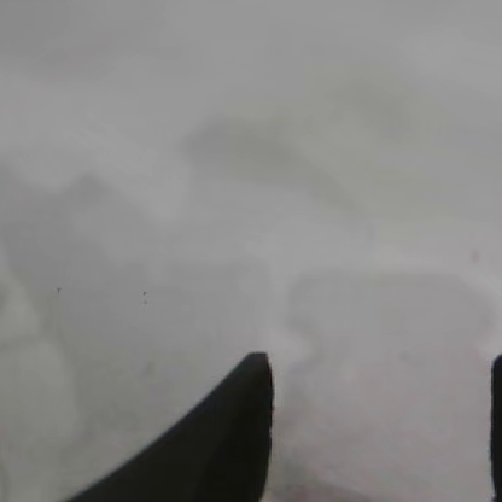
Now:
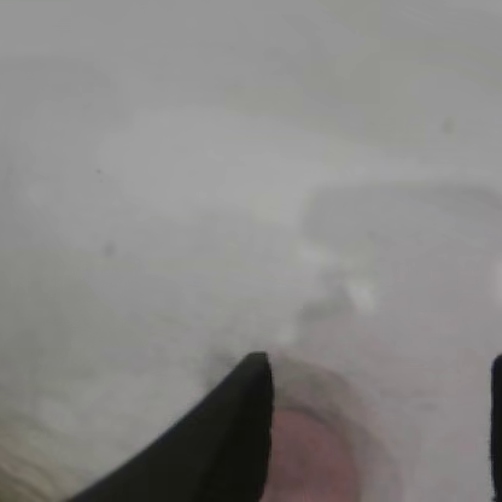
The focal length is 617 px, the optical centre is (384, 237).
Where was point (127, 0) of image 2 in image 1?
[171, 128]
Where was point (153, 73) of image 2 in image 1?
[194, 195]
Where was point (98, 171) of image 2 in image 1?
[135, 289]
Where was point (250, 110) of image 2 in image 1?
[285, 232]
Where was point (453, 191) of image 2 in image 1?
[478, 311]
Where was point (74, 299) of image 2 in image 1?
[101, 416]
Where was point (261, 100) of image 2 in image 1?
[296, 223]
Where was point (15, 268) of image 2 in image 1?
[42, 384]
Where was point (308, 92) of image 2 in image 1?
[340, 216]
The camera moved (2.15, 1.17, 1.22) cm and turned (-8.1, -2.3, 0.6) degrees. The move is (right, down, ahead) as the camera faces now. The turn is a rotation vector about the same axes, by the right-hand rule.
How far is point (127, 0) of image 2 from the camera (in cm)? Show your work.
In image 1: (171, 128)
Lens distortion: small
Without the rotation = (171, 128) rotated by (8.1, 2.3, -0.6) degrees = (190, 39)
Disparity in x = 190 − 127 = 63 px
Pixels from centre = 190 − 384 = -194 px
Depth = (focal length × move right − pixels from centre × move ahead) ÷ disparity = (617 × 2.15 − (-194) × 1.22) ÷ 63 = (1326.55 − (-236.68)) ÷ 63 = 1563.23 ÷ 63 = 24.8 cm
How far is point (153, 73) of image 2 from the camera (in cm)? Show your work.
In image 1: (194, 195)
Lens distortion: small
Without the rotation = (194, 195) rotated by (8.1, 2.3, -0.6) degrees = (217, 109)
Disparity in x = 217 − 153 = 64 px
Pixels from centre = 217 − 384 = -167 px
Depth = (focal length × move right − pixels from centre × move ahead) ÷ disparity = (617 × 2.15 − (-167) × 1.22) ÷ 64 = (1326.55 − (-203.74)) ÷ 64 = 1530.29 ÷ 64 = 23.9 cm
